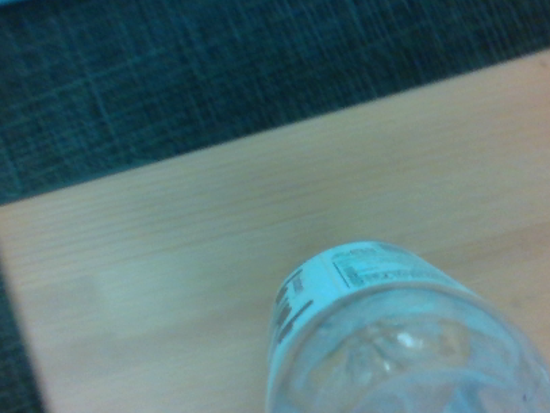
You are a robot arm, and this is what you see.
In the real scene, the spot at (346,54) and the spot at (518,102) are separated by 48.5 cm, point to point.
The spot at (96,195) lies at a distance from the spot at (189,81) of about 48.5 cm.
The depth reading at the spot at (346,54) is 82.7 cm.
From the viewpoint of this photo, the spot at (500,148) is 35.6 cm away.
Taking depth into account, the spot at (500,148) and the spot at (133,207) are 16.0 cm apart.
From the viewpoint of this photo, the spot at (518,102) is 35.5 cm away.
